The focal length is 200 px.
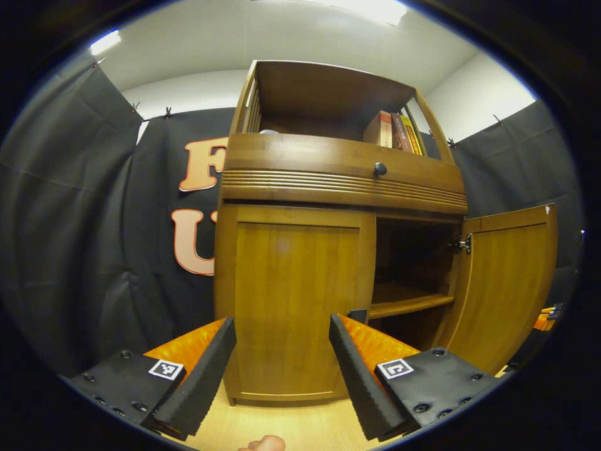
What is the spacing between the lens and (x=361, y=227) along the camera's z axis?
1.148 ft

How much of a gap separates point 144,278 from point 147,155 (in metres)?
0.714

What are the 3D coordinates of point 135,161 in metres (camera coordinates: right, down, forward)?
(-0.823, -0.377, 0.709)

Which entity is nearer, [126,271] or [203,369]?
[203,369]

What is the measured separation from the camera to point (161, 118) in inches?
32.37

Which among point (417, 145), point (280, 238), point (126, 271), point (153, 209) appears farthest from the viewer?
point (153, 209)

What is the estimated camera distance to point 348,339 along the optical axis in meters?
0.107

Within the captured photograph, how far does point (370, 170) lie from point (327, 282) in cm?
24.9

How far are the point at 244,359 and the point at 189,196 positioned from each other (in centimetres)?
77.7

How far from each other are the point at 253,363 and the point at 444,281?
1.688 ft

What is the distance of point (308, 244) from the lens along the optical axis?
0.334 m

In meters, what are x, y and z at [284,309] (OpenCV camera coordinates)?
(-0.025, 0.166, 0.319)

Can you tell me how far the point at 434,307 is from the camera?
1.468 feet

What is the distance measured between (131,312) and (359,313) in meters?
0.926

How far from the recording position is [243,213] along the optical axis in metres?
0.317

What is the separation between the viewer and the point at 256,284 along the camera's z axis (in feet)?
1.032

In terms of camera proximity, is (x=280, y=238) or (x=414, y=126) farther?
(x=414, y=126)

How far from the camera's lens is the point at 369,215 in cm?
35.2

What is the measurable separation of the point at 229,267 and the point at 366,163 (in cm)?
32.8

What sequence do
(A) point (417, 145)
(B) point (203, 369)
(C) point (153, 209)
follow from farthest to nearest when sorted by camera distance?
1. (C) point (153, 209)
2. (A) point (417, 145)
3. (B) point (203, 369)

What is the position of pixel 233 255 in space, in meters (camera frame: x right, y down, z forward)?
(-0.110, 0.056, 0.312)

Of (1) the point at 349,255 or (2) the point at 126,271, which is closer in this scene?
(1) the point at 349,255

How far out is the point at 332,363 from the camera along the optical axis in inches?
12.47
